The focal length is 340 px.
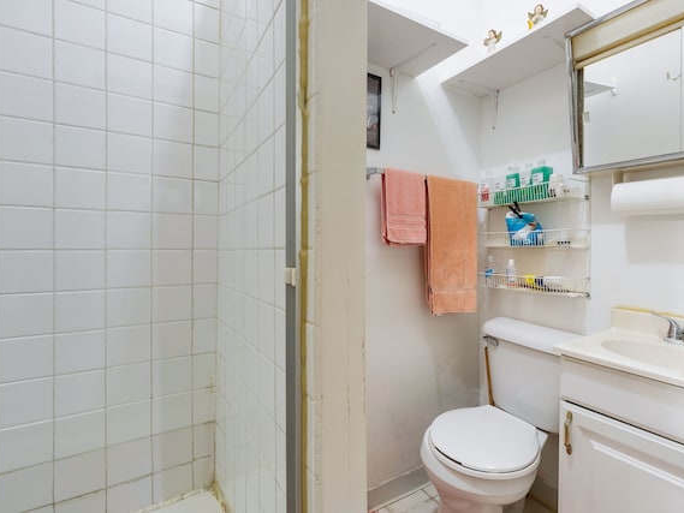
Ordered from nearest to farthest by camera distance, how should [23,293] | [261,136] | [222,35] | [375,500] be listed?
[261,136]
[23,293]
[222,35]
[375,500]

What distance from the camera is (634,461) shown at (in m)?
0.96

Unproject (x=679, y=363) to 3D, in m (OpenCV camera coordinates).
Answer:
(1.10, 0.35, 1.09)

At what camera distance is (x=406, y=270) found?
5.37 ft

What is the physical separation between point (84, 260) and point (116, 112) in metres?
0.45

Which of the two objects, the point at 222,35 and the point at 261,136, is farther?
the point at 222,35

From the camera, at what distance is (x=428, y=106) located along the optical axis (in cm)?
169

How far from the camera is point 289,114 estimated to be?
1.90 ft

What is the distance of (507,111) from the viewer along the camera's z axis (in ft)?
5.68

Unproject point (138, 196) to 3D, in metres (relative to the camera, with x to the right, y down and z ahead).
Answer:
(-0.64, -0.19, 1.10)

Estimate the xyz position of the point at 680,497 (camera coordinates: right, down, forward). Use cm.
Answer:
(88, 63, 87)

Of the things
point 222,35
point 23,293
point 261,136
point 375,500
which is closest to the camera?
point 261,136

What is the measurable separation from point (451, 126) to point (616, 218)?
2.78 ft

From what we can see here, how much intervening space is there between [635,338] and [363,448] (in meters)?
1.22

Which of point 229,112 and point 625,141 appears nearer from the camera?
point 229,112

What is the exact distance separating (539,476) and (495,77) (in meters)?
1.89

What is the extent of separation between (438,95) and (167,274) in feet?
4.87

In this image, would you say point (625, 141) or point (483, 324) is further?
point (483, 324)

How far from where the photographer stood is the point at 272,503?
0.70 m

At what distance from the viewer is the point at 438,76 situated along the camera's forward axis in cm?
172

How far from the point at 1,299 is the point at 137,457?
0.60 metres

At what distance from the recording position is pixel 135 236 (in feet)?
3.59

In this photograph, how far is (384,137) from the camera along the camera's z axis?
1571mm
